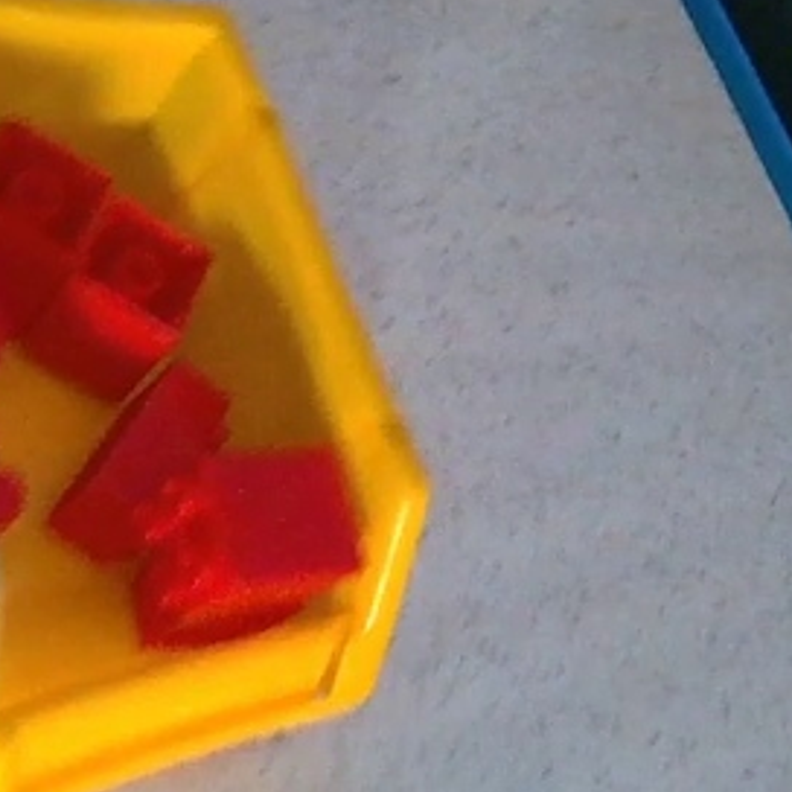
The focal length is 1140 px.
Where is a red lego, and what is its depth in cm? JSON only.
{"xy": [170, 429], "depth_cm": 28.9}
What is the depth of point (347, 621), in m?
0.28
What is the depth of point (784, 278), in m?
0.55
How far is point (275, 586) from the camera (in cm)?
25.2
